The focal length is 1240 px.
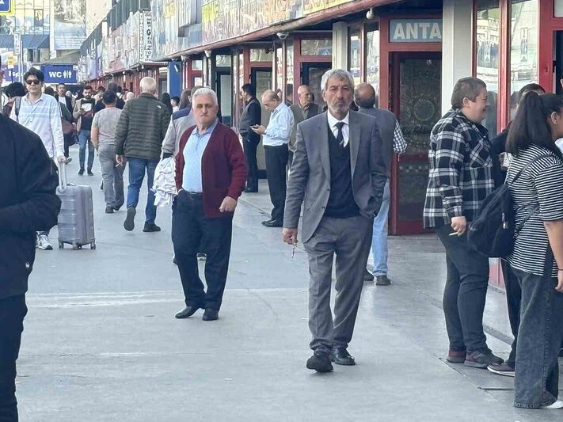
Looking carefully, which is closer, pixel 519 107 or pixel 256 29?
pixel 519 107

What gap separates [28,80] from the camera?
13.2 meters

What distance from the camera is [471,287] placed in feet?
24.8

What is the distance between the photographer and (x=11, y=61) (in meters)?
50.9

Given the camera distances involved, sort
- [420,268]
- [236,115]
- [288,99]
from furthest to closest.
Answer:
[236,115] → [288,99] → [420,268]

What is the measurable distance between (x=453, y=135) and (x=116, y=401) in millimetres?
2532

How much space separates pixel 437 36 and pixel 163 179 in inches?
151

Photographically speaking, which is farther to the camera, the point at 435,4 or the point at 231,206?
the point at 435,4

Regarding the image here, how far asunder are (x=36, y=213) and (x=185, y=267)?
4.77 metres

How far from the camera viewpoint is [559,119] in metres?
6.66

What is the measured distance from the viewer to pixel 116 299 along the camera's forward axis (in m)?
10.2

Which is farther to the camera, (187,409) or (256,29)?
(256,29)

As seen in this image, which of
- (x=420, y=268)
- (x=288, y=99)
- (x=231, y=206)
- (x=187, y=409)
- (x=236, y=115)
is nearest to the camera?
(x=187, y=409)

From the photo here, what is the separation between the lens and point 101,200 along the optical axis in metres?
19.9

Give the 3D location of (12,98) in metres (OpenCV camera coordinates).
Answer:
(-3.81, -1.59, 17.55)

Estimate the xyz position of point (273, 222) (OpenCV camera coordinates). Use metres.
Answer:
(-0.10, 0.15, 15.74)

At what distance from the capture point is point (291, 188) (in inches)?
301

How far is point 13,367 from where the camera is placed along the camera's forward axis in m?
4.69

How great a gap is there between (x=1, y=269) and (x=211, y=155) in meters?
4.85

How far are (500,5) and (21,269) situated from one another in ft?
23.0

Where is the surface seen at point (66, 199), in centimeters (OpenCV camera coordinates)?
(-233, -12, 1348)

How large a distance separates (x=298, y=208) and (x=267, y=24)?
12205 millimetres

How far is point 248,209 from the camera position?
1819 cm
